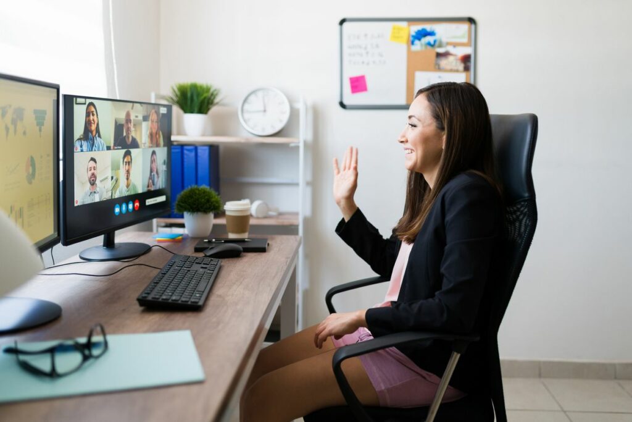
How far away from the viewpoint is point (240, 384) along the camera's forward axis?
96 centimetres

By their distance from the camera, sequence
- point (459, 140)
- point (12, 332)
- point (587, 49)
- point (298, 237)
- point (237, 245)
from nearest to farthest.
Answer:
point (12, 332) → point (459, 140) → point (237, 245) → point (298, 237) → point (587, 49)

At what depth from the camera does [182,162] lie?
2713 millimetres

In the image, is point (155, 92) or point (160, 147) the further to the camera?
point (155, 92)

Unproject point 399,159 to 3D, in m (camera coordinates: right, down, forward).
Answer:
(0.41, -0.25, 2.97)

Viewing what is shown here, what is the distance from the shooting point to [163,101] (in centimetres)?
300

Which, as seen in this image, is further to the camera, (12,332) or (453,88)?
(453,88)

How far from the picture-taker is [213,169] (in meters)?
2.82

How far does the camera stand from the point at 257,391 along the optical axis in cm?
143

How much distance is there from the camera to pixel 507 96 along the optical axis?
2.90 m

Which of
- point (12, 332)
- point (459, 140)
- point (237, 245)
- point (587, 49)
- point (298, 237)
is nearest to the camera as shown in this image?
point (12, 332)

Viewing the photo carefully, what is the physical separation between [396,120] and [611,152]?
1.04 metres

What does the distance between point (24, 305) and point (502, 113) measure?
7.73 feet

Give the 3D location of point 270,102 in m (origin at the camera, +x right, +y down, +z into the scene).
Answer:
(-0.22, -0.52, 2.88)

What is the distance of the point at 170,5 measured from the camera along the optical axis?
2963 mm

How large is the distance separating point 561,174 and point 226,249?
73.0 inches

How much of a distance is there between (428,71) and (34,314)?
2.22 meters

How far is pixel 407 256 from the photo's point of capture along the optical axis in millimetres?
1633

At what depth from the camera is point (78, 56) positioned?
2279 millimetres

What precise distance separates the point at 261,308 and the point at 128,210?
31.8 inches

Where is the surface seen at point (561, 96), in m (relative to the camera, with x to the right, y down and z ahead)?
(1.17, -0.55, 2.89)

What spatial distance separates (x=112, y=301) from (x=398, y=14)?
2.13m
